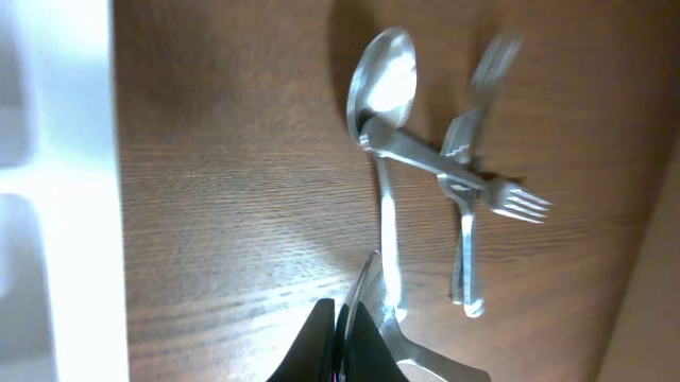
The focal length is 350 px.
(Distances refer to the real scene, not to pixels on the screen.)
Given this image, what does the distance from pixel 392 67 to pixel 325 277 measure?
12.9cm

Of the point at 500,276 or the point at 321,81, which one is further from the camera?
the point at 500,276

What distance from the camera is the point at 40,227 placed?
9.9cm

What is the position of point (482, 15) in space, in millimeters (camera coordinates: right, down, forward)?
(96, -115, 226)

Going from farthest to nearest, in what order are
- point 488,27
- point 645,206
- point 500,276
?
1. point 645,206
2. point 500,276
3. point 488,27

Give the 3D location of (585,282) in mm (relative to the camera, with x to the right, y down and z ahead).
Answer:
(297, 111, 407)

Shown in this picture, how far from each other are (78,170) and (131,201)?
0.184 feet

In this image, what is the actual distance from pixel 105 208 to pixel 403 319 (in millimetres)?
219

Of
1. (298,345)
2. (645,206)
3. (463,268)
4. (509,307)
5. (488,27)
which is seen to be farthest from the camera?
(645,206)

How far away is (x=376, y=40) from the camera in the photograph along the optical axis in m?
0.174

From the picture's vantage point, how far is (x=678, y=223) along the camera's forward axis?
1.499 feet

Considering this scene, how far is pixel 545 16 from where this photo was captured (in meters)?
0.256

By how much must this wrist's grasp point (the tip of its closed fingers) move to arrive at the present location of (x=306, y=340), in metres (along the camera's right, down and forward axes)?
(-0.006, -0.005, -0.026)

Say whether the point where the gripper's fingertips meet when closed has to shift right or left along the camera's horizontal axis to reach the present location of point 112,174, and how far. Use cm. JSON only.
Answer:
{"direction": "left", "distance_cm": 6.8}

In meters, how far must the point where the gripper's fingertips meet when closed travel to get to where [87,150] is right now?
0.086

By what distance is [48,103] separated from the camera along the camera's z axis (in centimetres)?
9.2

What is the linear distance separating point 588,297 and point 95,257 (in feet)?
1.673

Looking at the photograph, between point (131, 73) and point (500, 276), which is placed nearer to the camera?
point (131, 73)

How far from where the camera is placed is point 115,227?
108 millimetres

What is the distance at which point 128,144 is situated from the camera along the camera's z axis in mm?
146

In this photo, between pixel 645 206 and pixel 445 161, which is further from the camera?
pixel 645 206

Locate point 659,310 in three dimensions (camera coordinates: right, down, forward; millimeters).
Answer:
(440, 165, 467)

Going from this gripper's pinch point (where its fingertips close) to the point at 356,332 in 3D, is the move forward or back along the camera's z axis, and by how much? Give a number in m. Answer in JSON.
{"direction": "back", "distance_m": 0.023}

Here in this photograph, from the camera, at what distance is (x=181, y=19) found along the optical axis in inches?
5.67

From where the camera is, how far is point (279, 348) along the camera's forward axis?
21.1 centimetres

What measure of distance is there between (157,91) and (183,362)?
0.456 ft

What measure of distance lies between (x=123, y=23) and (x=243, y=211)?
9.6 centimetres
